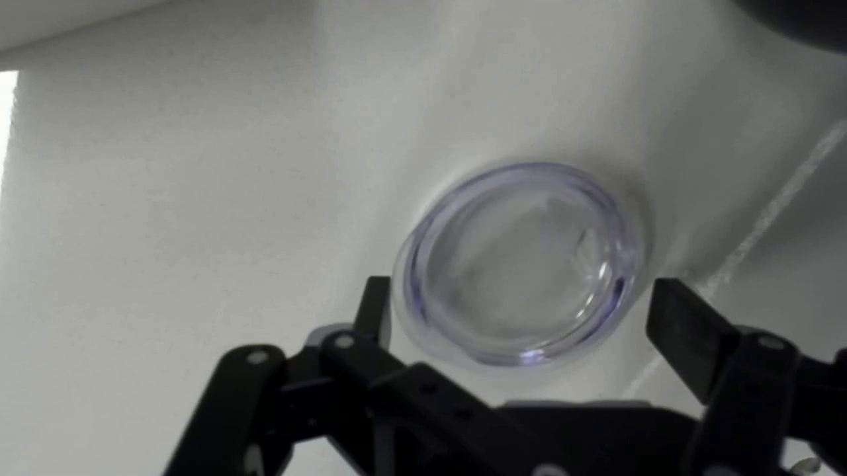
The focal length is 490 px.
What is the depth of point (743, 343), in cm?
11.6
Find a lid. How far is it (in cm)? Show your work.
Pixel: (516, 264)
Endpoints: (403, 316), (630, 216)
Apparent size = √((630 - 403)² + (316 - 216)²) = 248 px
True size ≈ 8.9 cm
Depth = focal length × true size / apparent size = 490 × 8.9 / 248 = 17.6 cm
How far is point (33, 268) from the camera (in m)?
0.169
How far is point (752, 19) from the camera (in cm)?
14.3
